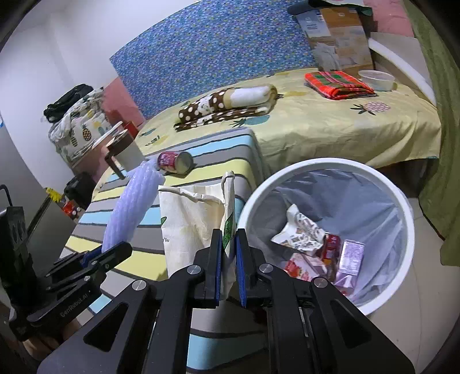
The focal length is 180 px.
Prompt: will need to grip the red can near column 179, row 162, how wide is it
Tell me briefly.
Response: About 4.7 cm.

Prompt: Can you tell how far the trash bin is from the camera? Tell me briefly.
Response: About 24.5 cm from the camera.

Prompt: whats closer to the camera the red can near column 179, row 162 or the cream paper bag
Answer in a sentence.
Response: The cream paper bag is nearer the lens.

